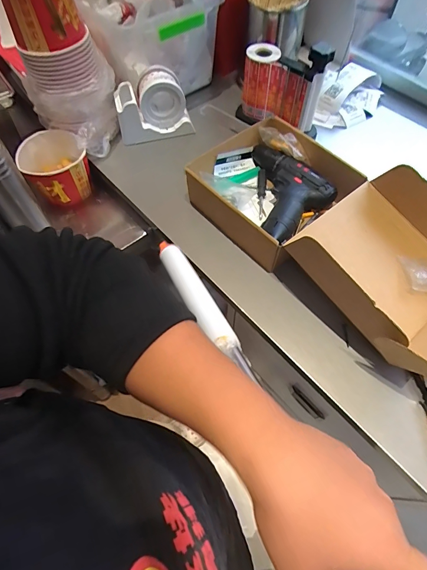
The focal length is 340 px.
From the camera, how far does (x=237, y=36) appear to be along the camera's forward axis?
0.748 m

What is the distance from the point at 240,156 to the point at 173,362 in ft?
1.728

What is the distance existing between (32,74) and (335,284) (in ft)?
2.248

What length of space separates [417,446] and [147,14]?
84.1 cm

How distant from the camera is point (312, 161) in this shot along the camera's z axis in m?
0.611

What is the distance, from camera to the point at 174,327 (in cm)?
22.6

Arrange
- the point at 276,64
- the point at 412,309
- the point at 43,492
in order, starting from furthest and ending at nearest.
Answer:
the point at 276,64, the point at 412,309, the point at 43,492

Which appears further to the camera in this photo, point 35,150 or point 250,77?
point 35,150

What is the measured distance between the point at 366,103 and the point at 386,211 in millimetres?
363

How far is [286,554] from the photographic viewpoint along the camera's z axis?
0.561 feet

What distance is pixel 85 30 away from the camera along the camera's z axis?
541mm

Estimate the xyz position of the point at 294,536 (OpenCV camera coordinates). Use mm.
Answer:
(41, 128, 171)

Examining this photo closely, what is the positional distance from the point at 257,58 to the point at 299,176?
0.798 ft

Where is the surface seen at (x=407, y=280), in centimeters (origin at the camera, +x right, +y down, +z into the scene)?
(28.1, -0.6, 48.8)

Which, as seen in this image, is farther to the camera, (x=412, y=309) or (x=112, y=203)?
(x=112, y=203)

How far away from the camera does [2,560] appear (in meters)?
0.132

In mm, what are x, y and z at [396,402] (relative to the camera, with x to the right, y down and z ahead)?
(245, 158, 451)

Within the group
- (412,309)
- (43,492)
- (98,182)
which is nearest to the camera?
(43,492)

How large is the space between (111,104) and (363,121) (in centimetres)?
53.8

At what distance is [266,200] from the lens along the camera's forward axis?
2.017ft

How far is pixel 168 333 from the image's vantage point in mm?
222

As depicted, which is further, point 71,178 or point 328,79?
point 328,79

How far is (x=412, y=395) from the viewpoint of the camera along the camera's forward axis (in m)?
0.450
